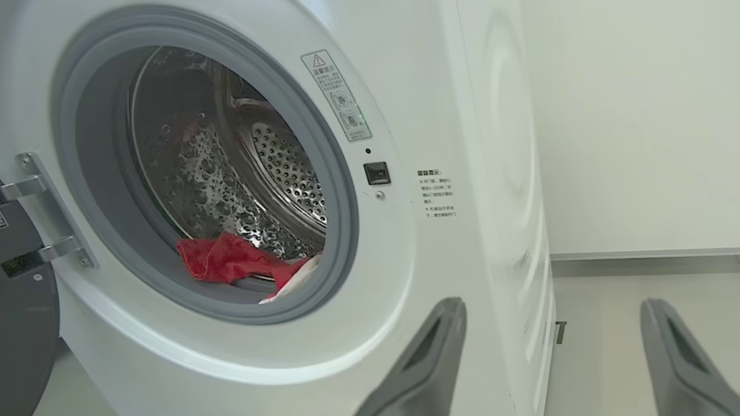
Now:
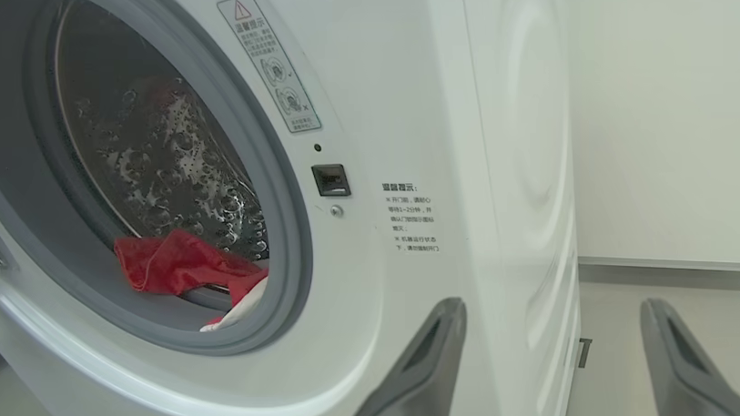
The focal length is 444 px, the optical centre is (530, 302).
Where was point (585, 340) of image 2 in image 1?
[561, 323]
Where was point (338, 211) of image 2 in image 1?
[380, 195]
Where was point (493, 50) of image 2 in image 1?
[482, 81]
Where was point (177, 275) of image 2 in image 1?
[228, 267]
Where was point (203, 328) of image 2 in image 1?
[261, 301]
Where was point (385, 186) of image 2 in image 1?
[419, 172]
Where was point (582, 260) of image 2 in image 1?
[553, 253]
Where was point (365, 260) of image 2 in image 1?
[399, 231]
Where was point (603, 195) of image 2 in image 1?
[566, 198]
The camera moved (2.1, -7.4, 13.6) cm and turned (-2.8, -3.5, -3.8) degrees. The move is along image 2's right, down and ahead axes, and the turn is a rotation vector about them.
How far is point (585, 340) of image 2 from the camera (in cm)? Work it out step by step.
Same point in image 1: (561, 323)
Lens distortion: small
With the camera's turn undone = (561, 323) rotated by (2.8, 3.5, 3.8) degrees = (588, 304)
Shift in y = 304 − 340 = -36 px
Pixels from centre = 304 − 302 = 2 px
Depth = (focal length × move down − pixels from centre × move ahead) ÷ shift = (444 × (-7.4) − 2 × 13.6) ÷ (-36) = (-3285.6 − 27.2) ÷ (-36) = -3312.8 ÷ (-36) = 92.0 cm
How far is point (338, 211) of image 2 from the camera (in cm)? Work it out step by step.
Same point in image 1: (380, 195)
Lens distortion: small
With the camera's turn undone = (380, 195) rotated by (2.8, 3.5, 3.8) degrees = (416, 165)
Shift in x = 416 − 338 = 78 px
Pixels from centre = 416 − 530 = -114 px
Depth = (focal length × move right − pixels from centre × move ahead) ÷ shift = (444 × 2.1 − (-114) × 13.6) ÷ 78 = (932.4 − (-1550.4)) ÷ 78 = 2482.8 ÷ 78 = 31.8 cm
